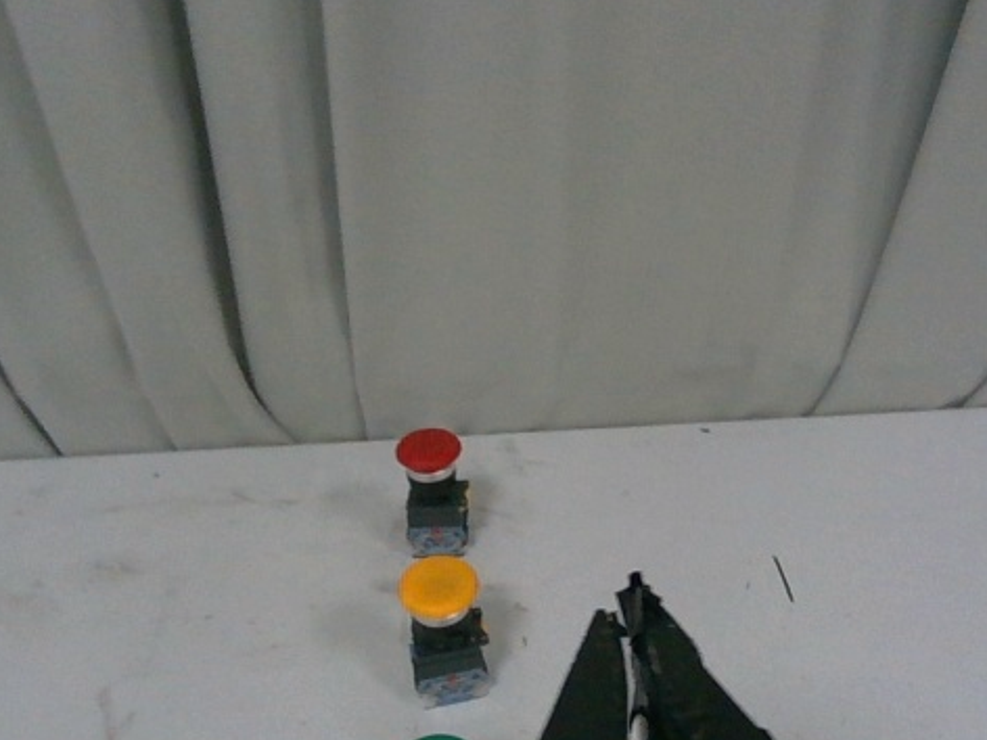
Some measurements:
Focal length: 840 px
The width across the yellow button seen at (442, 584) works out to 0.036 m.
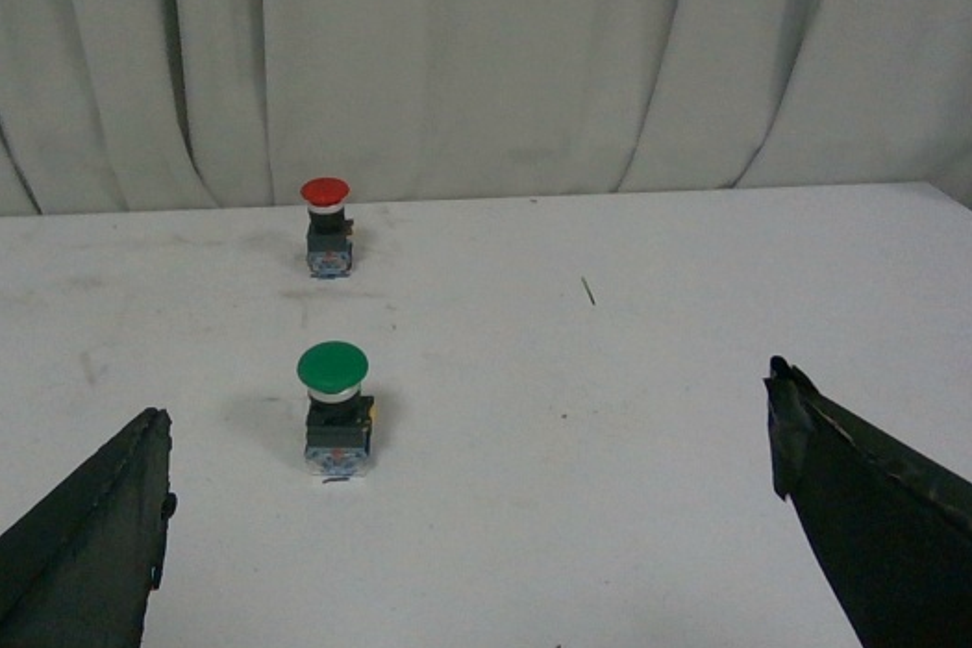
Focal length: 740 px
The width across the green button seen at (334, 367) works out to 0.036 m.
